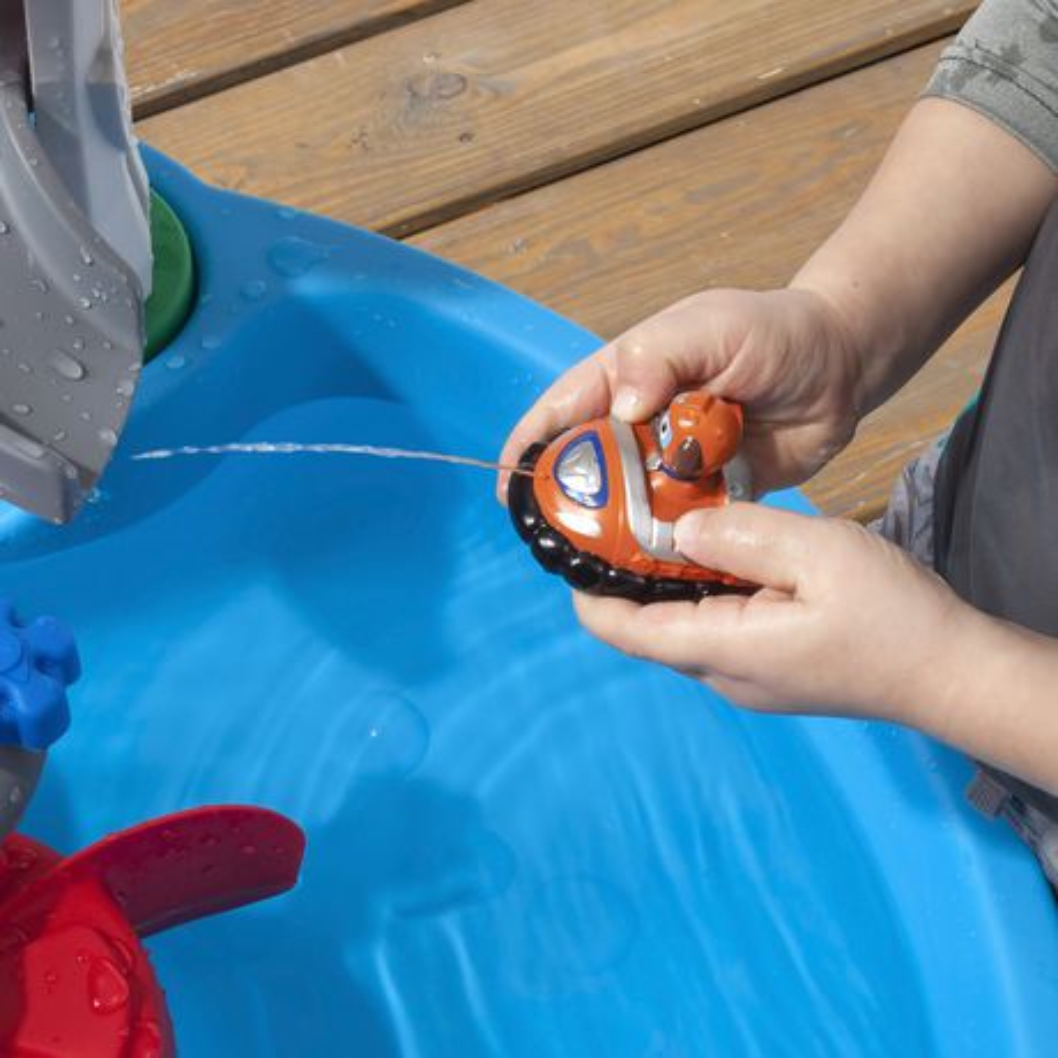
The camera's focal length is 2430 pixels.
Could you estimate how far the red plastic toy near (631, 497) is from the camera?

roughly 70.4 cm

Calculate the distance from the red plastic toy near (631, 497) to the surface at (295, 769).

roughly 26.0 cm

Taking depth into account, what's the distance between the surface at (817, 442) and the surface at (320, 877)?

roughly 24.9 cm

Guess how far the surface at (817, 442) is from the lens.

roughly 81.2 cm

What's the camera depth reading for the surface at (295, 769)?

roughly 91.3 cm

What's the depth of the surface at (493, 654) in this frame?

roughly 94.7 cm

is the surface at (320, 877) further away than 67 cm from cam

yes

